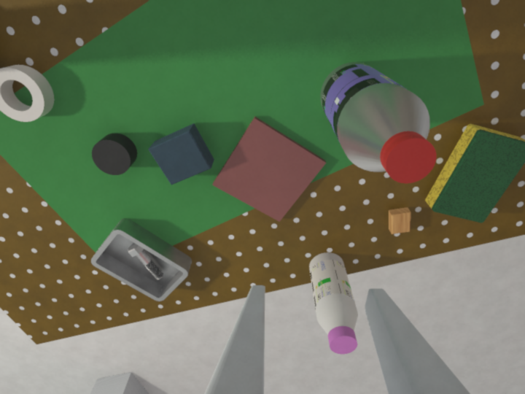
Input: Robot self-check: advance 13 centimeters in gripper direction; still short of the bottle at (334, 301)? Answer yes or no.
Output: yes
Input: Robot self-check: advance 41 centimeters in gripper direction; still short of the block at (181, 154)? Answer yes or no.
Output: no
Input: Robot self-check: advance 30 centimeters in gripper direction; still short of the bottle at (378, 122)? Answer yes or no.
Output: no
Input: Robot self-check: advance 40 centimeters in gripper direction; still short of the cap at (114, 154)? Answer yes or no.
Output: no
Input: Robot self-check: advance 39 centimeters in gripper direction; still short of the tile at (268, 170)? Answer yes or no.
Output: no
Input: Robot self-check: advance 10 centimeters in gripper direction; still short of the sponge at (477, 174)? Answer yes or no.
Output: yes
